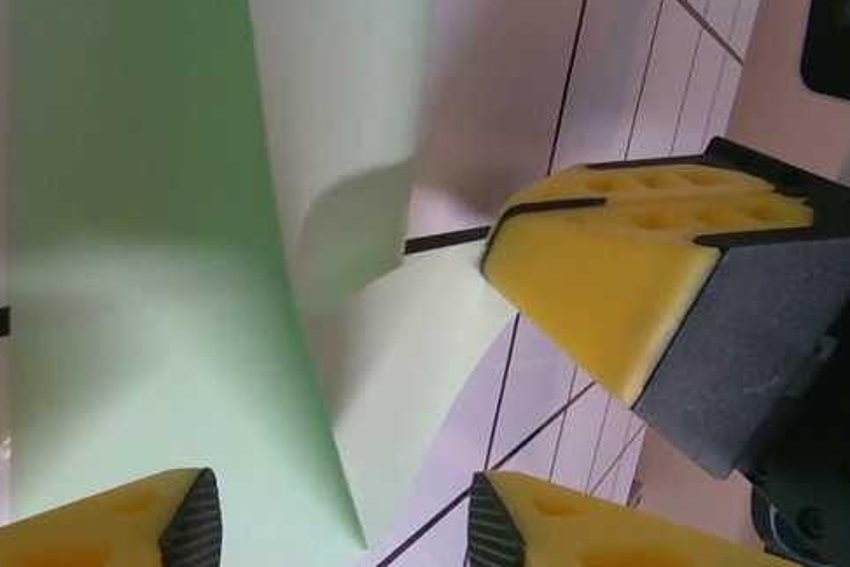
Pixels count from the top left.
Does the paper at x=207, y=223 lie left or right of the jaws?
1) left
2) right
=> 1
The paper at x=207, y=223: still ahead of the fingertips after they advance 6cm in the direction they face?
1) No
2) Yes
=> 1
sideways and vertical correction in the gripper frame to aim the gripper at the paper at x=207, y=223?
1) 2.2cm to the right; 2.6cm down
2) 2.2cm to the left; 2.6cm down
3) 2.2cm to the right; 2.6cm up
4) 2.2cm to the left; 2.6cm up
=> 4
